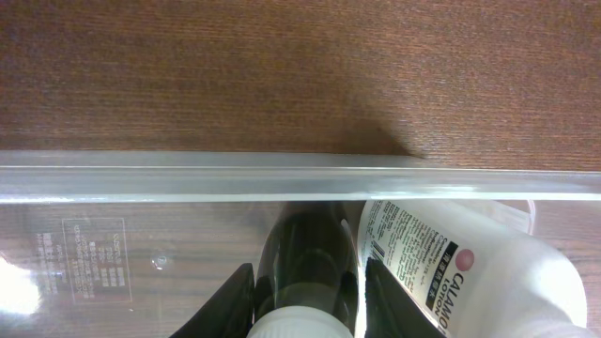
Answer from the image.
Q: Which one, the white cap seen at (293, 322) or the white bottle seen at (491, 283), is not the leftmost of the two?
A: The white bottle
Q: With x counting up from the image's left edge, would assigning the white cap seen at (293, 322)'s x to the white bottle seen at (491, 283) by mistake give an x that is too large or too small?
A: Too small
Q: Nudging the container seen at (178, 210) so it sits nearer the image's vertical centre line means moving it which way, left or right?
A: Right
